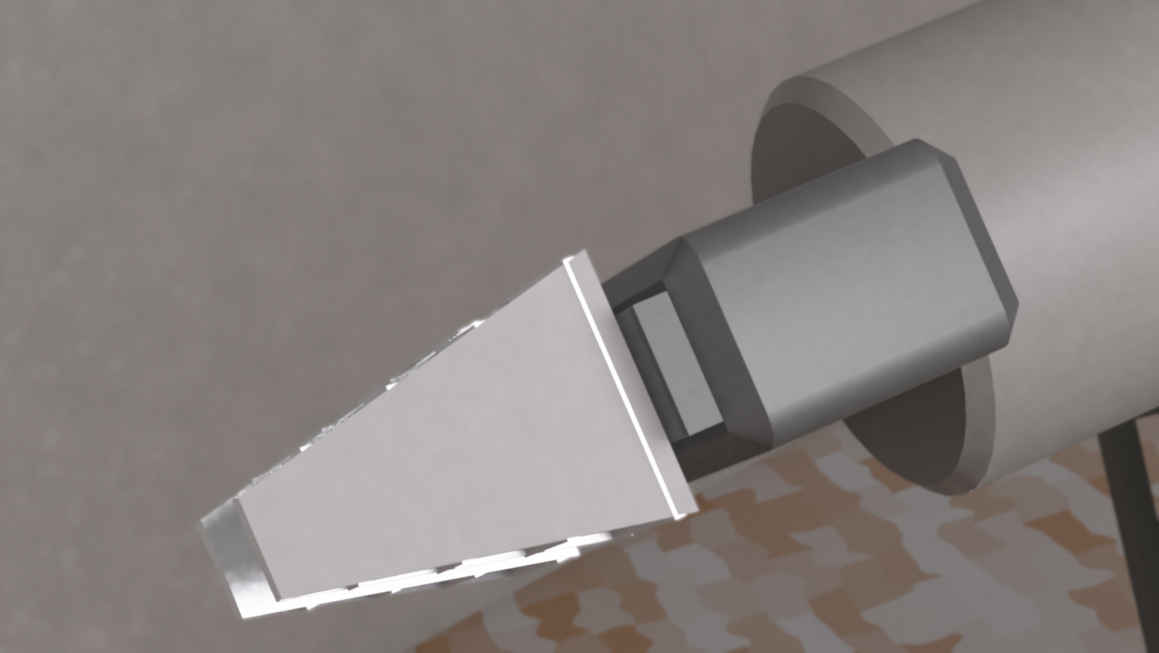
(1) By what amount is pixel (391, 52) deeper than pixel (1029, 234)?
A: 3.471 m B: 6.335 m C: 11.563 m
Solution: A
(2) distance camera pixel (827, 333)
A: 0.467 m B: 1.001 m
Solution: A
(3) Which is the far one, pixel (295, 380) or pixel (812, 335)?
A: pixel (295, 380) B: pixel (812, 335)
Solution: A
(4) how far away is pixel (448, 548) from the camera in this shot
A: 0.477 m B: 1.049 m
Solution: A
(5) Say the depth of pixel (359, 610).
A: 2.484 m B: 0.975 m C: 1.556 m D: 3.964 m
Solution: D
